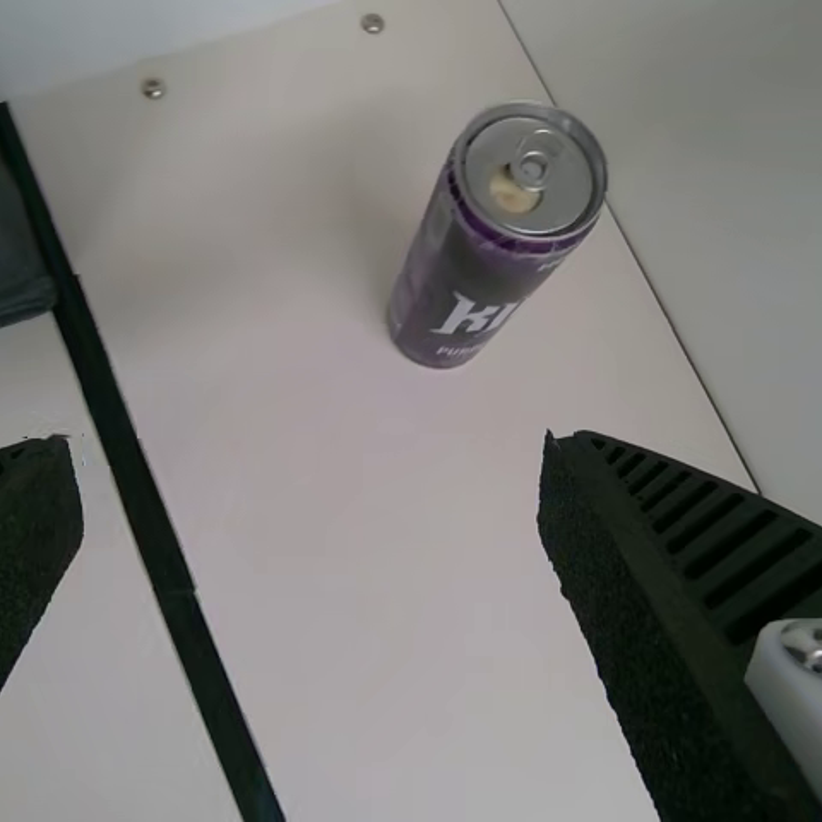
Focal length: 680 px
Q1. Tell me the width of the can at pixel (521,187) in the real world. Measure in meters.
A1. The width of the can at pixel (521,187) is 0.052 m.

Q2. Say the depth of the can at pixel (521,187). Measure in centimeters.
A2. The can at pixel (521,187) is at a depth of 22.4 cm.

